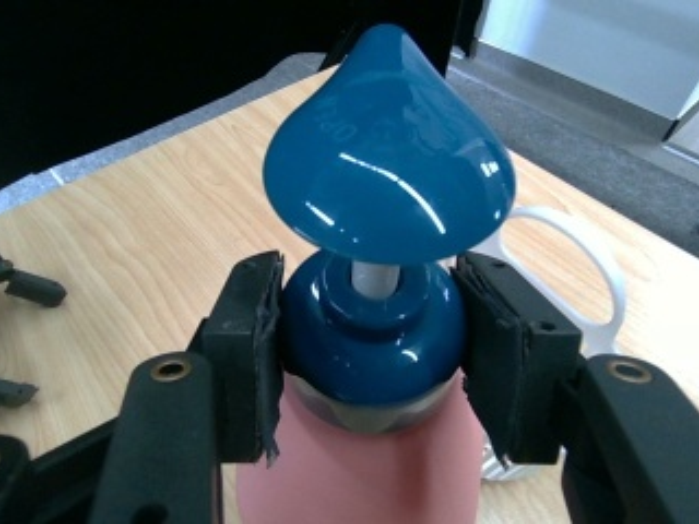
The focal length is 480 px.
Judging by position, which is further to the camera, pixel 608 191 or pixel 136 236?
pixel 608 191

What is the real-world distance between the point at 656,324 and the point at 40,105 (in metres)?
1.306

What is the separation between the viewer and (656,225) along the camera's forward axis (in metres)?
1.302

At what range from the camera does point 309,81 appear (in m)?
0.599

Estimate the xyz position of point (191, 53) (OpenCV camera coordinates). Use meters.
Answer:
(-0.445, -0.586, 1.308)

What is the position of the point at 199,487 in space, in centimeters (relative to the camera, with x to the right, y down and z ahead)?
(-1.5, 2.3, 4.8)

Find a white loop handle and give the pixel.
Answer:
[573, 256]

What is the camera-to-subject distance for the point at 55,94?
1122mm

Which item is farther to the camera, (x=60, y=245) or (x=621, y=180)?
(x=621, y=180)

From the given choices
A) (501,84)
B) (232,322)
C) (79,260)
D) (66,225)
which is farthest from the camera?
(501,84)

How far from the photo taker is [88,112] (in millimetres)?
1204

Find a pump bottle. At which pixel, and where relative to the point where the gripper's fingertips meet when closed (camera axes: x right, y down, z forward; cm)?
[372,328], offset (0.0, 0.4, -3.6)

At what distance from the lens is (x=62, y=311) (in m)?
0.378

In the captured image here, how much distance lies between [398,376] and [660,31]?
5.588 feet

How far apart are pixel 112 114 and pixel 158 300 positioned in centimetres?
108.8

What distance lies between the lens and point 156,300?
385mm

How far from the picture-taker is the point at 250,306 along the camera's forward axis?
78 mm

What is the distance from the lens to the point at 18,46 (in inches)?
39.63

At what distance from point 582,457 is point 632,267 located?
0.401 metres
